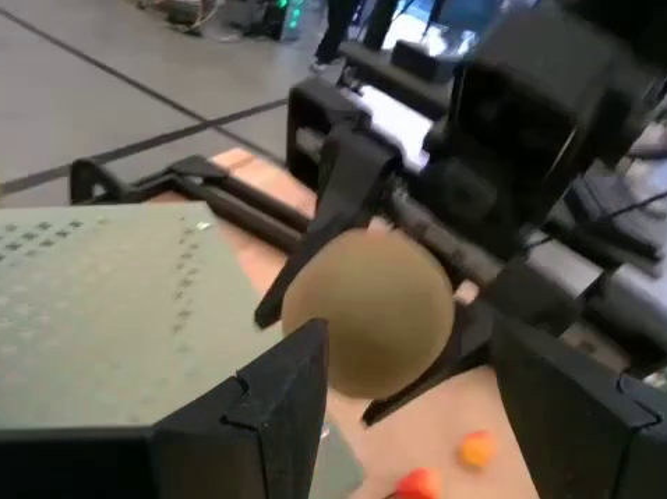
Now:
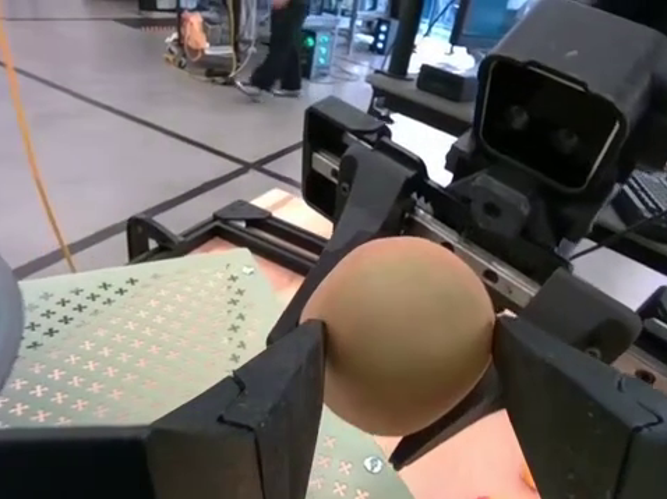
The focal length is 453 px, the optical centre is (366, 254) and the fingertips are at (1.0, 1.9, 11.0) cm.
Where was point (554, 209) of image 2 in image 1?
[518, 197]
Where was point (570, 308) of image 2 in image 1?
[527, 292]
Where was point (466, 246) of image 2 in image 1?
[440, 225]
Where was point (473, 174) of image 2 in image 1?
[447, 160]
